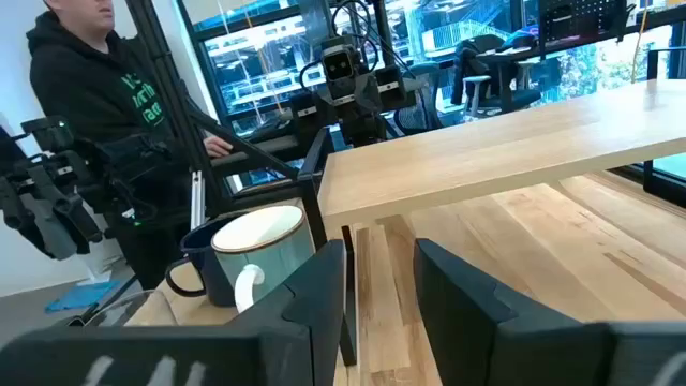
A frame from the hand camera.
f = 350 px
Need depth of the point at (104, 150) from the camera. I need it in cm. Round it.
about 76 cm
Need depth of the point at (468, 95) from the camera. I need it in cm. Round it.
about 350 cm
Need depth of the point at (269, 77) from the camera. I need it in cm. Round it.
about 362 cm
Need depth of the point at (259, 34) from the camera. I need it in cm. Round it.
about 347 cm
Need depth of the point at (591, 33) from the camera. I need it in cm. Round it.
about 214 cm
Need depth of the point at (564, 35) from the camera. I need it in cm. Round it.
about 214 cm
